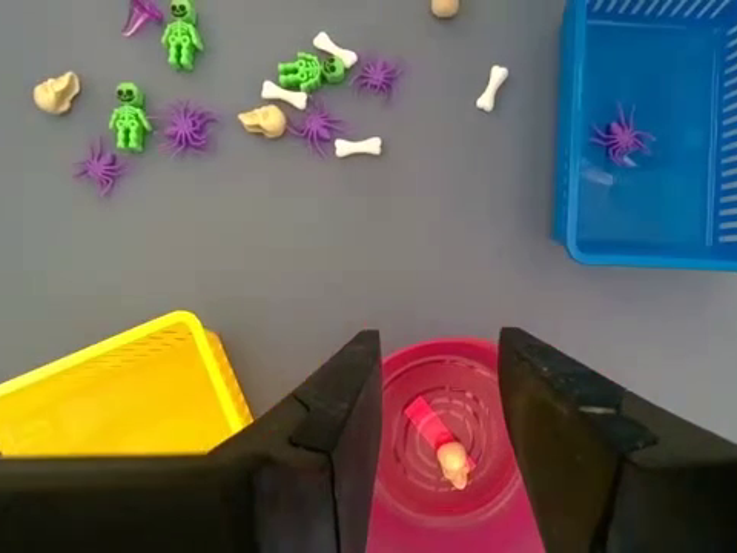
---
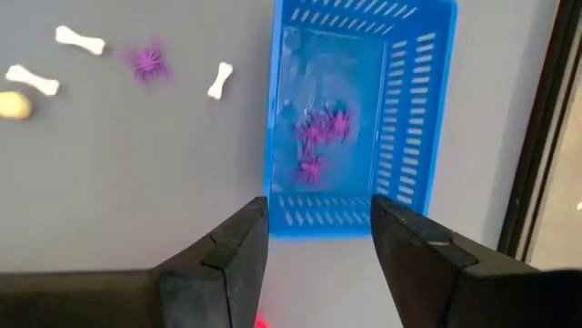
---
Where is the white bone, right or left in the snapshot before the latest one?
right

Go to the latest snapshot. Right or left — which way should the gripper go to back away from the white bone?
right

